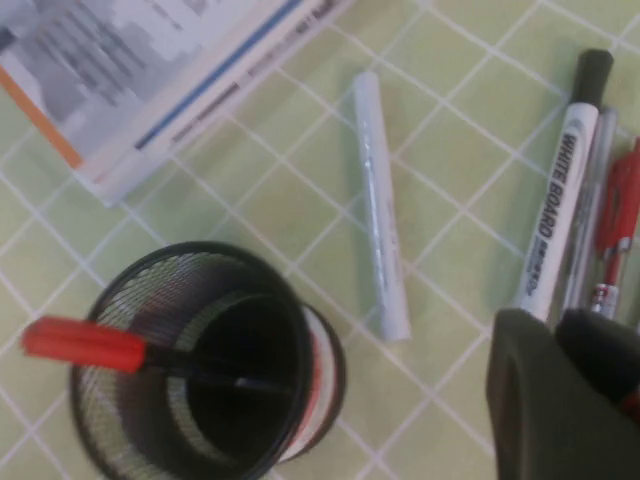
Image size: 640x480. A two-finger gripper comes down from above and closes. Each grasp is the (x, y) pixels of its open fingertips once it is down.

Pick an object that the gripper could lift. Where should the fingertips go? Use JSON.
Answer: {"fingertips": [[346, 208], [416, 198]]}

